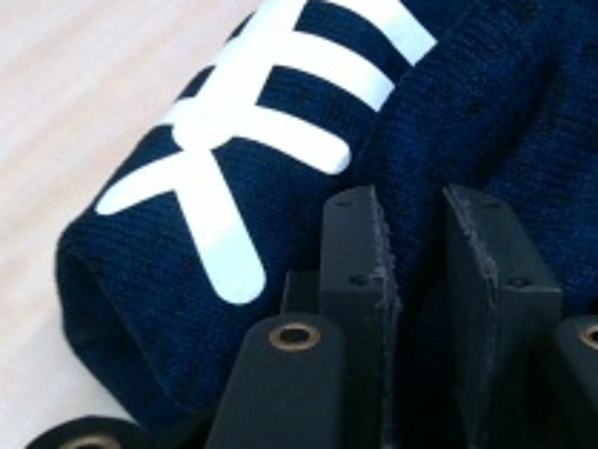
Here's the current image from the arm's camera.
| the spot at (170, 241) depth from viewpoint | 10 centimetres |
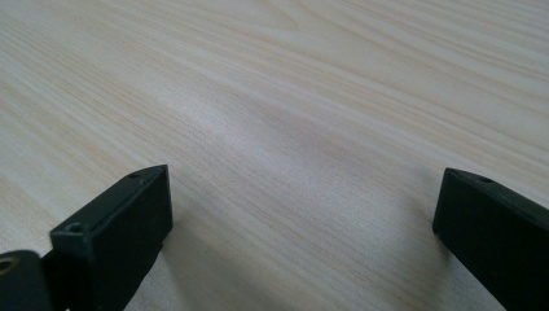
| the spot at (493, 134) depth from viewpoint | 11 centimetres |
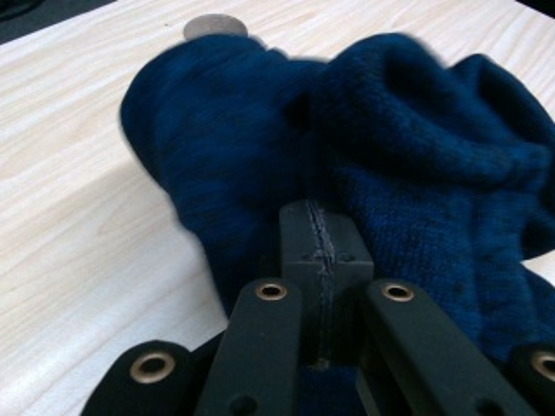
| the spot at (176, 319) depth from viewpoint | 17 centimetres |
